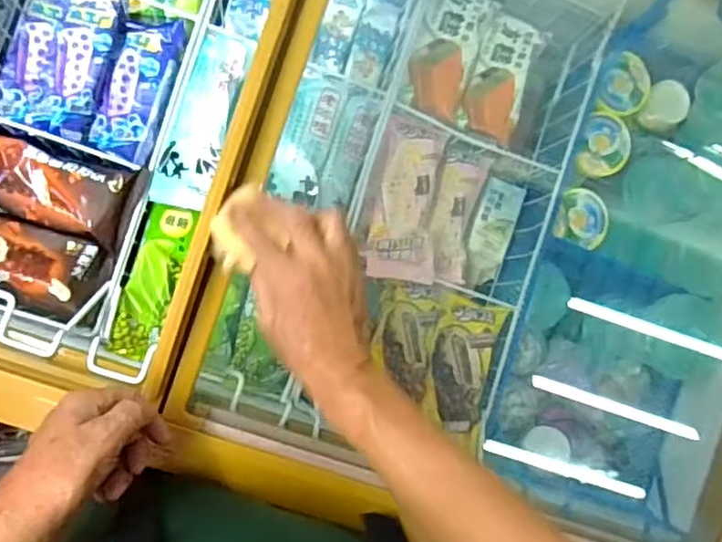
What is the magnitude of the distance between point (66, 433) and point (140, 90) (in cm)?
44.6

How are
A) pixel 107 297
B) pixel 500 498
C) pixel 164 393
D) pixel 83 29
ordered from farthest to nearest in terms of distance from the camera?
pixel 83 29 → pixel 107 297 → pixel 164 393 → pixel 500 498

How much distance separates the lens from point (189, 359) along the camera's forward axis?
541 mm

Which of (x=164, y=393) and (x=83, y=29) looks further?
(x=83, y=29)

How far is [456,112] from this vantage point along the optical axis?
0.772m

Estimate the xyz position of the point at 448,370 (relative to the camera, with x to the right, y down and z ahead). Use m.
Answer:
(0.096, 0.113, 0.732)

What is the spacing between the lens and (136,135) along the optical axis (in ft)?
2.373

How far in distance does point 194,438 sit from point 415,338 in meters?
0.281

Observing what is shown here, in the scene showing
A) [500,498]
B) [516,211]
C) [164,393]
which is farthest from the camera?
[516,211]

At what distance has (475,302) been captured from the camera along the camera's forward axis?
769 millimetres

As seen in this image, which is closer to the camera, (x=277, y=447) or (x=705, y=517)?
(x=277, y=447)

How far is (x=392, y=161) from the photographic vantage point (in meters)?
0.751

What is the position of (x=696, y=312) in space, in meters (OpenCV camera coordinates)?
(0.389, 0.051, 0.787)

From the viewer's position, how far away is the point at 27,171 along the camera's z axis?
66.5 centimetres

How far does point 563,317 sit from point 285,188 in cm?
41.1

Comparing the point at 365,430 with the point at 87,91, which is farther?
the point at 87,91

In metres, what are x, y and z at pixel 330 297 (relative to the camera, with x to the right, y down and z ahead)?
(-0.023, 0.020, 0.470)

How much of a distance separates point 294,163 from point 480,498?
42.2 cm

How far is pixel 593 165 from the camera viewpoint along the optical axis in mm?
807

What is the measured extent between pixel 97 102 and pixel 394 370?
17.35 inches

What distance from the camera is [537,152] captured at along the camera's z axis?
34.01 inches

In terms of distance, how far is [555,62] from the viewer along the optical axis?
2.882 ft

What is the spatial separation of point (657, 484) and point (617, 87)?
1.502 ft
